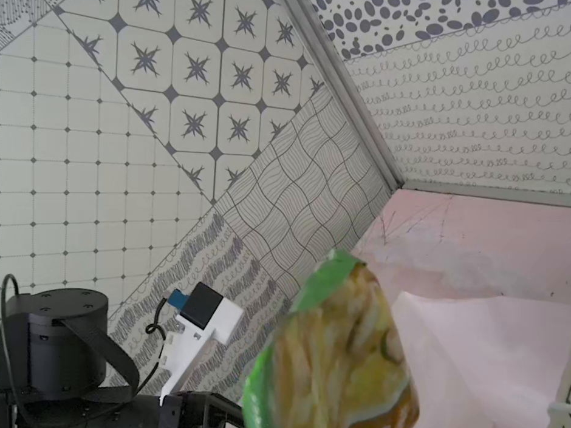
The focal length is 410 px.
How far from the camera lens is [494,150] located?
2.222ft

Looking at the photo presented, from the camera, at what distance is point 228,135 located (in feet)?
2.274

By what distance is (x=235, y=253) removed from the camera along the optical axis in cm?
72.5

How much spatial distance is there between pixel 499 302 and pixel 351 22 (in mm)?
553

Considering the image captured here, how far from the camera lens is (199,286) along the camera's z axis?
0.334m

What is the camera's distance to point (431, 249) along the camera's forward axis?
0.695 metres

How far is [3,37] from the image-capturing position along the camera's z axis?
0.504m

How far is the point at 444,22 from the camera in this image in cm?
58.3

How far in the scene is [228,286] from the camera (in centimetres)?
72.4

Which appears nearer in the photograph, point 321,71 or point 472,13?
point 472,13

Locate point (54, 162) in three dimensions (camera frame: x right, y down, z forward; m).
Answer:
(-0.317, -0.065, 0.549)

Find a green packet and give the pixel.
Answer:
[341,385]

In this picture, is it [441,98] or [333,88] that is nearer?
[441,98]

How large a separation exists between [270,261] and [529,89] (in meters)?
0.473

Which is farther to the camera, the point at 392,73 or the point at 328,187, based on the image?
the point at 328,187

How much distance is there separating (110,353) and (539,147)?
2.049 feet

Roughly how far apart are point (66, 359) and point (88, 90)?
0.408 meters

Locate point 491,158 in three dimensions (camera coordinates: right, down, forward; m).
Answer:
(0.337, -0.083, 0.693)
